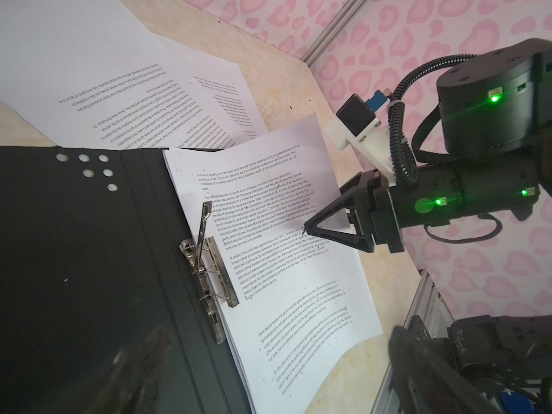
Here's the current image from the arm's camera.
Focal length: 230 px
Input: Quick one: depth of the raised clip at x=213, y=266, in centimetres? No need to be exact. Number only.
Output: 23
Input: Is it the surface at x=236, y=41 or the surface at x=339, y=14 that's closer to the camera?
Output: surface at x=236, y=41
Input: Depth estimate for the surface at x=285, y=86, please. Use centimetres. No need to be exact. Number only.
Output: 57
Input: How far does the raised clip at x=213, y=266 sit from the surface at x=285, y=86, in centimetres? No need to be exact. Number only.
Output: 48
